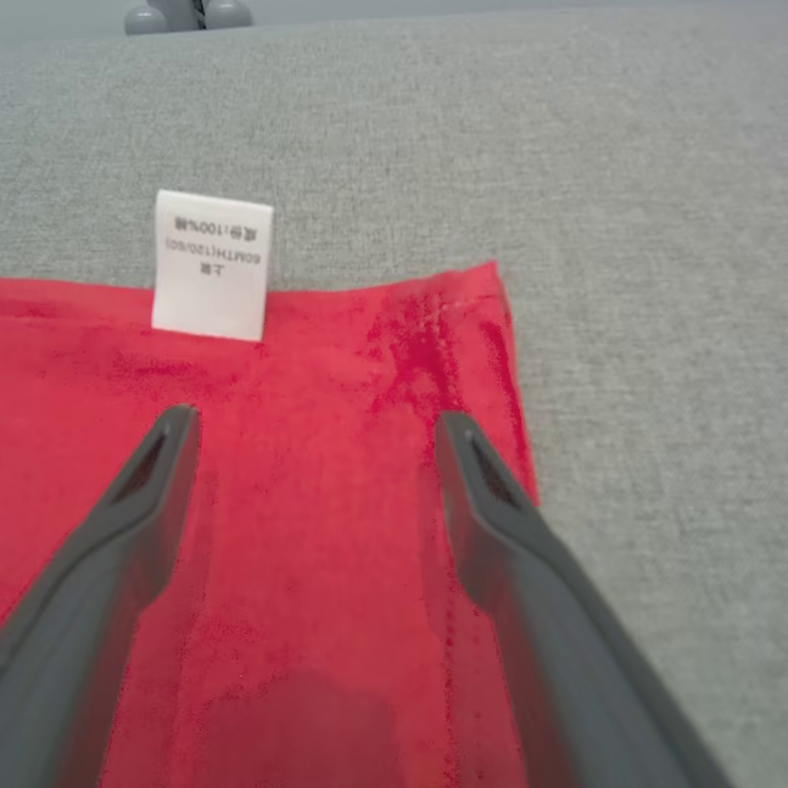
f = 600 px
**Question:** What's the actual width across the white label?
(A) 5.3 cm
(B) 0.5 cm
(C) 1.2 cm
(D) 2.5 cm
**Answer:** D

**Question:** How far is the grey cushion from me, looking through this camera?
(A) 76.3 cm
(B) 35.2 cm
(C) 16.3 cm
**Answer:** C

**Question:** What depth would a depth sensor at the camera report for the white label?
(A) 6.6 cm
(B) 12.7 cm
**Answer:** B

